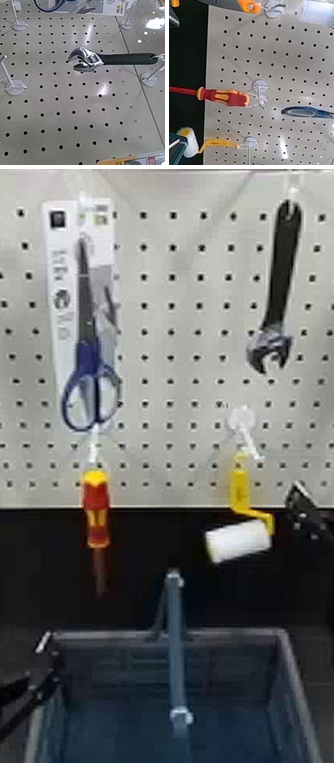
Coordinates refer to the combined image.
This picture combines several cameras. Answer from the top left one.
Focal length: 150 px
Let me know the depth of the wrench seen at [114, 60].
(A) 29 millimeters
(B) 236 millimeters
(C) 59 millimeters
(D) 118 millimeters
(B)
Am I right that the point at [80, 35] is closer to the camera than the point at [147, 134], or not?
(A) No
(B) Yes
(A)
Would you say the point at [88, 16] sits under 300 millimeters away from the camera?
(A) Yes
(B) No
(B)
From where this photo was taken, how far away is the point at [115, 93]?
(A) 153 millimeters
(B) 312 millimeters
(B)
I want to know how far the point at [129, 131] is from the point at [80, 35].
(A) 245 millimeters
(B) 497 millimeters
(A)
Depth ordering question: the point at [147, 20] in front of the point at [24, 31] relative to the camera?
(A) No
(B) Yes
(A)
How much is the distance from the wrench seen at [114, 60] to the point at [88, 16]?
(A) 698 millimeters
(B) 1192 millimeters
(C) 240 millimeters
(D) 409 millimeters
(C)
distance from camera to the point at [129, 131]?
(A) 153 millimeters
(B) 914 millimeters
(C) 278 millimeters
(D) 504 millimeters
(C)
